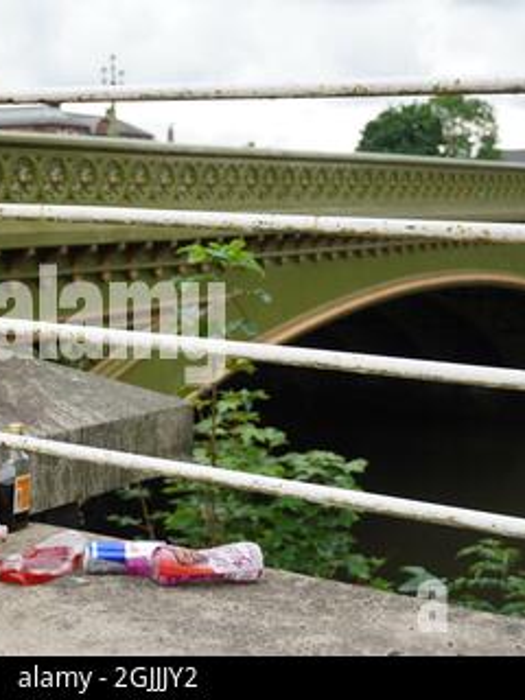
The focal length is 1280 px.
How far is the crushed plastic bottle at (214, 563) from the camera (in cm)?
258.8
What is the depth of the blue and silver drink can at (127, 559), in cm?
265.6
